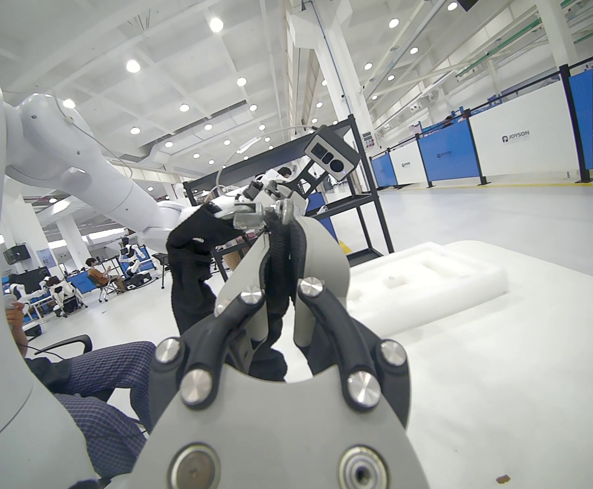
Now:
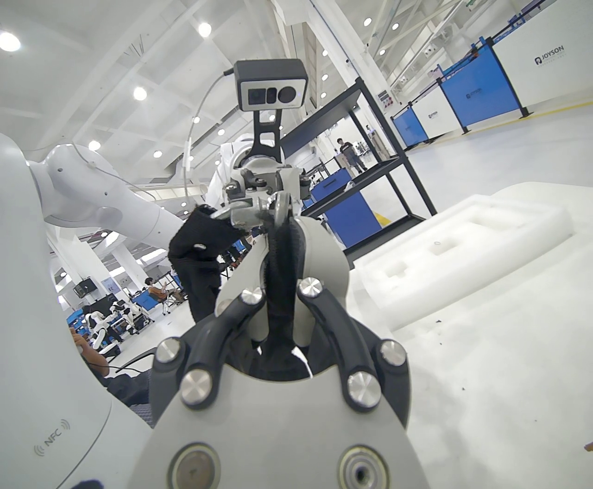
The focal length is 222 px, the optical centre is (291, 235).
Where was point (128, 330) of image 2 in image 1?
[54, 311]
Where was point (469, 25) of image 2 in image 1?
[454, 94]
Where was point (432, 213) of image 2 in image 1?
[390, 251]
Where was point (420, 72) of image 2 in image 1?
[403, 124]
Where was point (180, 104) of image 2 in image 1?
[172, 88]
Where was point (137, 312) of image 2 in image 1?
[70, 293]
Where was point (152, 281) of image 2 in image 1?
[94, 263]
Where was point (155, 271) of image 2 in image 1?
[100, 252]
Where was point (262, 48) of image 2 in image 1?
[268, 60]
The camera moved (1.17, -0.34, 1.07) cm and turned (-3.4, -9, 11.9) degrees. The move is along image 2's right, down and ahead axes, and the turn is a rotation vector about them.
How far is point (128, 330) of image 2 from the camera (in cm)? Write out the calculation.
Same point in image 1: (54, 311)
Lens distortion: too large to triangulate
Depth by eye ≈ 420.8 cm
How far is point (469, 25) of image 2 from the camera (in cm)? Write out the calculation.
Same point in image 1: (454, 94)
Lens distortion: too large to triangulate
Depth by eye ≈ 372.3 cm
